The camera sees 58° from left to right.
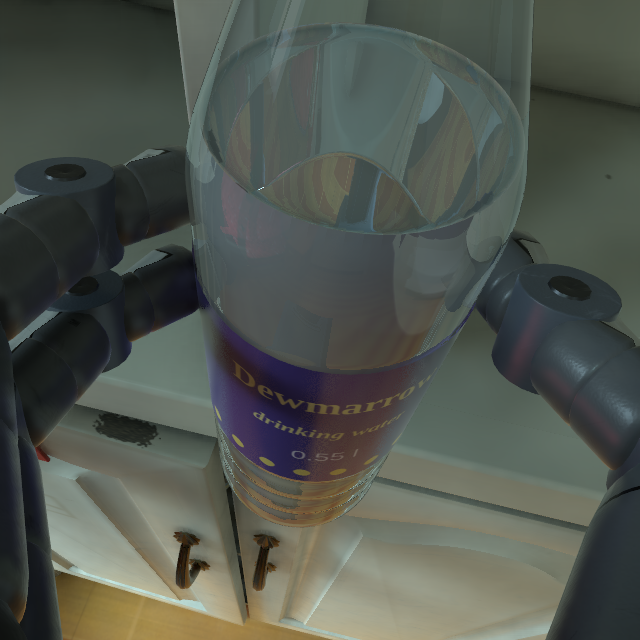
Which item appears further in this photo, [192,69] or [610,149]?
[610,149]

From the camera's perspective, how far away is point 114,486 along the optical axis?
1.441ft

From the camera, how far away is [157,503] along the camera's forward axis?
40.6 centimetres

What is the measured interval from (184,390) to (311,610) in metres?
0.653

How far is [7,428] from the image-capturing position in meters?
0.060

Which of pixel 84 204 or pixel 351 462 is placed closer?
pixel 84 204

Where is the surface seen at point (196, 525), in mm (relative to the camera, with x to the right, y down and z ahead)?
(-93, 155, 434)

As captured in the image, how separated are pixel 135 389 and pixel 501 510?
0.203 metres

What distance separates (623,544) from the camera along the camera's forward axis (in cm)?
6.4

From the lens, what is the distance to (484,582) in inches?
17.64

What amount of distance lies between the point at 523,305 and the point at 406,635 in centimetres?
82.1

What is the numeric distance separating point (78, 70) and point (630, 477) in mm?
438

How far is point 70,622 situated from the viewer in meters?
1.079

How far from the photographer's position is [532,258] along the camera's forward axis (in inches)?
4.58

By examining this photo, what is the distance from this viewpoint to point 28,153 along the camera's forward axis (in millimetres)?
357

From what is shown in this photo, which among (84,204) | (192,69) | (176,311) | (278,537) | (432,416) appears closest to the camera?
(84,204)

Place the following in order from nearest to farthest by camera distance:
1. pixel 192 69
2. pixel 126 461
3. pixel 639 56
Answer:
pixel 192 69, pixel 126 461, pixel 639 56

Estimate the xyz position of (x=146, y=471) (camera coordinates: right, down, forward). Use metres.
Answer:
(-0.104, 0.090, 0.344)

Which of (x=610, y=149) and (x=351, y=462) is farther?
(x=610, y=149)

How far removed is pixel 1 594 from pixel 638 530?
64mm

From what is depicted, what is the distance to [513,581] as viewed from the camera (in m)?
0.427

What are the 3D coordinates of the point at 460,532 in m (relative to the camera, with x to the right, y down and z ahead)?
(0.092, 0.139, 0.378)

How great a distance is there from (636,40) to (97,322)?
0.436 meters
